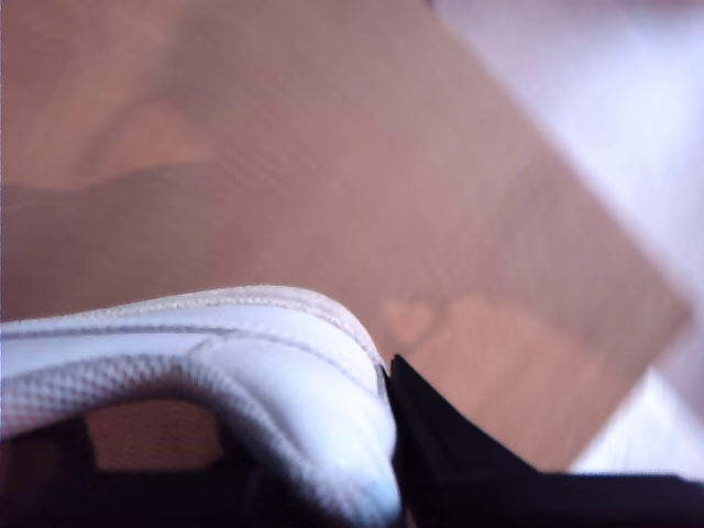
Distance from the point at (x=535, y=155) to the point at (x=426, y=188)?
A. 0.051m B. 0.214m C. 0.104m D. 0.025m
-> A
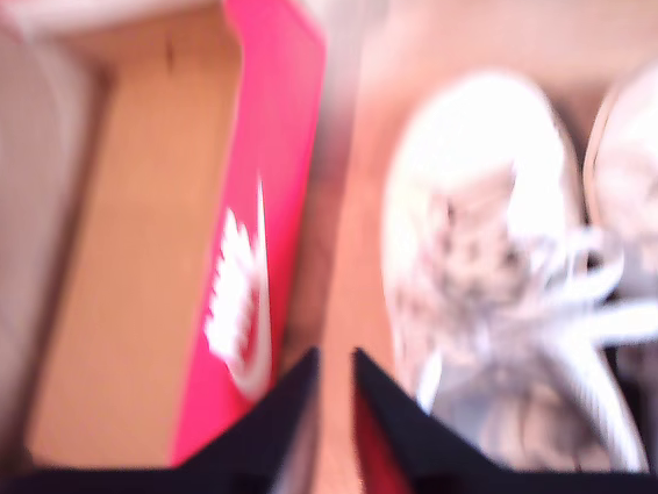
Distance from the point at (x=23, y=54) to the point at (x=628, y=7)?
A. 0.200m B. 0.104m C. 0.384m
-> C
